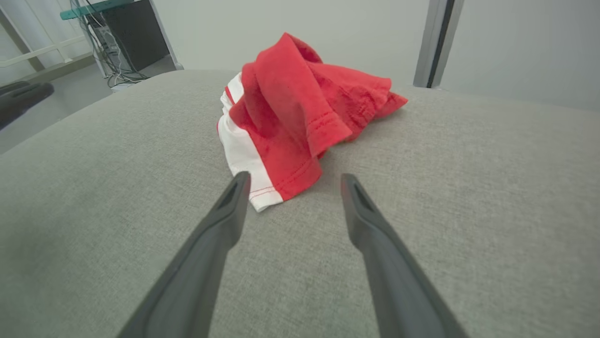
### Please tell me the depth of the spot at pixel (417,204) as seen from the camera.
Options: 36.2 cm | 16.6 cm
16.6 cm

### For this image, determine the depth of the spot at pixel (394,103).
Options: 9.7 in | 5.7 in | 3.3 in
9.7 in

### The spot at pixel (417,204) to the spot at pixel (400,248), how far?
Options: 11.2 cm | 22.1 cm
11.2 cm

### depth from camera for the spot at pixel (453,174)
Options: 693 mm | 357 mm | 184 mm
184 mm

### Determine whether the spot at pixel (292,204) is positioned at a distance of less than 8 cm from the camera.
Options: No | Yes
No

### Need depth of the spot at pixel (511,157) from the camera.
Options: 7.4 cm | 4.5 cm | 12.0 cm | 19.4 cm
19.4 cm

